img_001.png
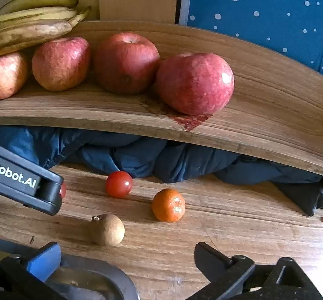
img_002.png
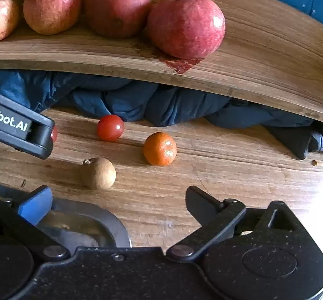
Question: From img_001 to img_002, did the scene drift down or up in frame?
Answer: up

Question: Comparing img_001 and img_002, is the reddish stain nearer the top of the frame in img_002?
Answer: yes

